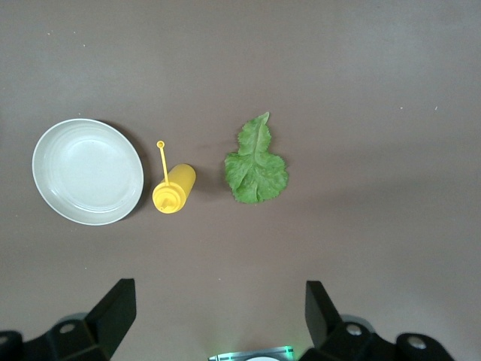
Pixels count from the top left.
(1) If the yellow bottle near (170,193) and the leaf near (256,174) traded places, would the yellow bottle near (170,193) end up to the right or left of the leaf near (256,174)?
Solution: Right.
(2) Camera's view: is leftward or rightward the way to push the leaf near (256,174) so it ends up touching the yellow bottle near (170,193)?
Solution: Leftward.
